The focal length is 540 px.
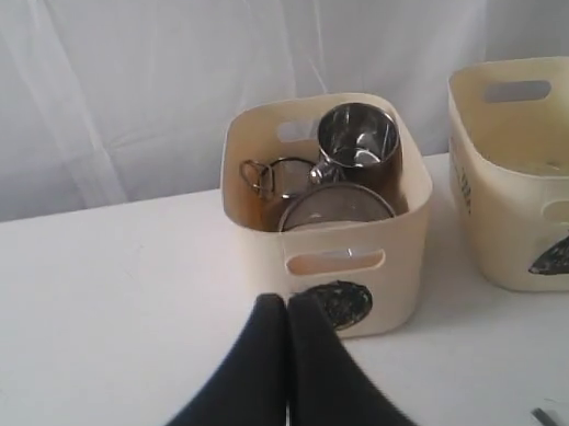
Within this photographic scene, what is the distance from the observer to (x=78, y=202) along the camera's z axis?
0.801 meters

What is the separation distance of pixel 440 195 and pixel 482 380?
270 millimetres

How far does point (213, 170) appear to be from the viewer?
2.587ft

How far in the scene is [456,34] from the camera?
701 millimetres

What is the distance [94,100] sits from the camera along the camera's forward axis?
2.317 ft

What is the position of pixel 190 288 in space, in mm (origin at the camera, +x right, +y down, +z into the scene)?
(-102, 81, 585)

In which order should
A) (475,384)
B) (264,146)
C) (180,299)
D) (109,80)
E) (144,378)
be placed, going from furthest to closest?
(109,80) > (264,146) > (180,299) > (144,378) > (475,384)

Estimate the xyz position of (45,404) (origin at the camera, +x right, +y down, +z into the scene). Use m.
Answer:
(-0.210, 0.168, 0.485)

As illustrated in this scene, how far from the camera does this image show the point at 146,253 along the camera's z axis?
25.24 inches

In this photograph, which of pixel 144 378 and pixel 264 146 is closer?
pixel 144 378

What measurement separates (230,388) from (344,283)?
37.9 cm

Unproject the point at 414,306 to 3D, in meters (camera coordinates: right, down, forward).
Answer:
(0.126, 0.090, 0.529)

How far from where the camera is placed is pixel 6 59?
2.176 feet

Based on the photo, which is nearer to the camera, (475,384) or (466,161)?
(475,384)

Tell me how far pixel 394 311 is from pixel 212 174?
1.296 ft

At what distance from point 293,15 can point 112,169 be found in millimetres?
334

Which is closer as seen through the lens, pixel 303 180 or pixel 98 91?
pixel 303 180

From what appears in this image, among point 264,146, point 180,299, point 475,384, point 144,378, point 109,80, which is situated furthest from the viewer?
point 109,80

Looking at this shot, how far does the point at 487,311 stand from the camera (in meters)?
0.517

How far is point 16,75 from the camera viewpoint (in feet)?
2.218

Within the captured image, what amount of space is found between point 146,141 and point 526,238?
1.649 ft

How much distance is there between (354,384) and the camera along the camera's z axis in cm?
8.2

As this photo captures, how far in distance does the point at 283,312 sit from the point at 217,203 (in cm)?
61.1
